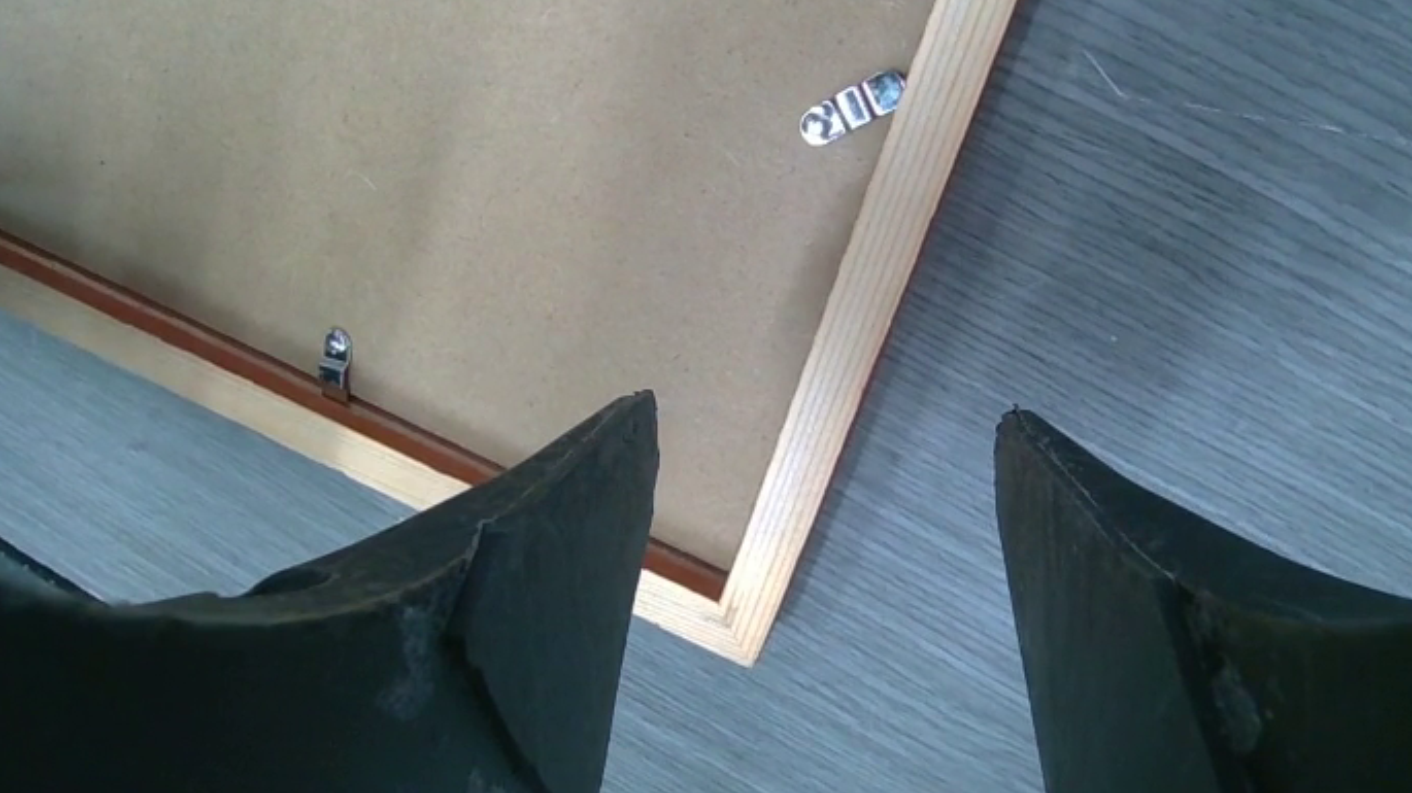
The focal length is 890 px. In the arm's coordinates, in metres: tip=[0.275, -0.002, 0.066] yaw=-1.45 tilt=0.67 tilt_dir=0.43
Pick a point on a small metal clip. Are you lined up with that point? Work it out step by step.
Small metal clip: pixel (337, 349)
Going straight down, the gripper lands at: (864, 358)
Error right in the picture ≈ -0.144 m
Error up in the picture ≈ -0.012 m
Picture right, in the arm's axes = (cos(yaw), sin(yaw)) = (cos(-1.45), sin(-1.45)) = (0.121, -0.993)
Picture up, in the arm's axes = (-sin(yaw), cos(yaw)) = (0.993, 0.121)
Move = error right × picture right + error up × picture up = -0.144 × (0.121, -0.993) + (-0.012) × (0.993, 0.121) = (-0.029, 0.142) m
Goal = tip + move = (0.275, -0.002) + (-0.029, 0.142) = (0.246, 0.140) m
Distance to move = √((-0.029)² + 0.142²) = 0.145 m
Lined up (within 0.02 m)? 0.145 ≥ 0.02, so no
